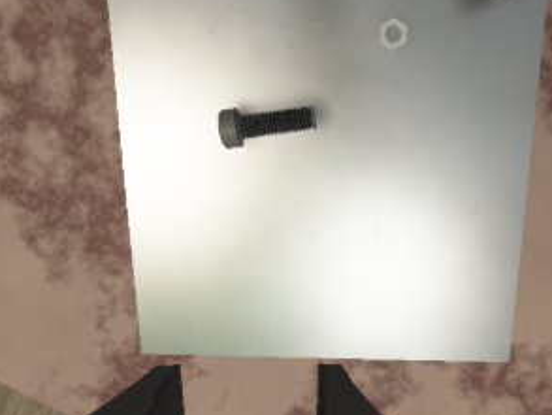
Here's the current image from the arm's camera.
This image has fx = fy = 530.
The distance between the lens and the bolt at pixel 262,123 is 0.333 m.
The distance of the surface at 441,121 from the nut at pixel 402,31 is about 0.062 m.
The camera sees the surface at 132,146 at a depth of 0.366 m.
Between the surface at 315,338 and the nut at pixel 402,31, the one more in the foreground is the nut at pixel 402,31.
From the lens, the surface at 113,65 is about 0.356 m away.
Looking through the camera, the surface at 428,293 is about 0.362 m away.
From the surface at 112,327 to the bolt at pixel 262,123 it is 0.192 m.
